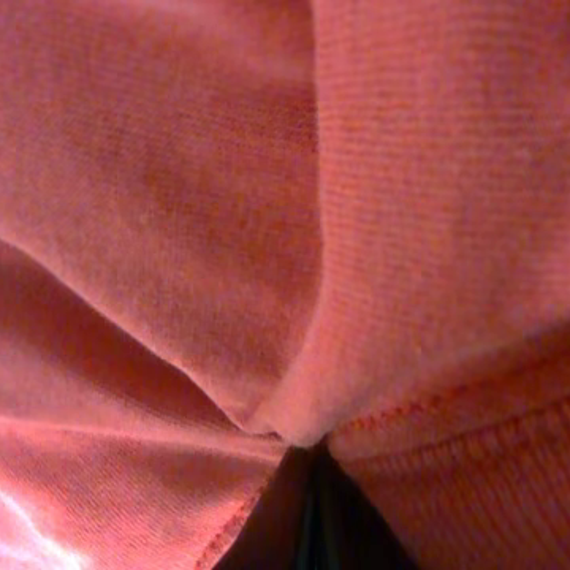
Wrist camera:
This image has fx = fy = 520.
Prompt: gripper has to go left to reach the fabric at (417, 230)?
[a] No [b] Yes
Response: [a]

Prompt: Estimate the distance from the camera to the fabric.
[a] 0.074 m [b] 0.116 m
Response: [a]

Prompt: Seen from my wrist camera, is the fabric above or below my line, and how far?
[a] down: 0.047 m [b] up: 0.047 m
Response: [b]

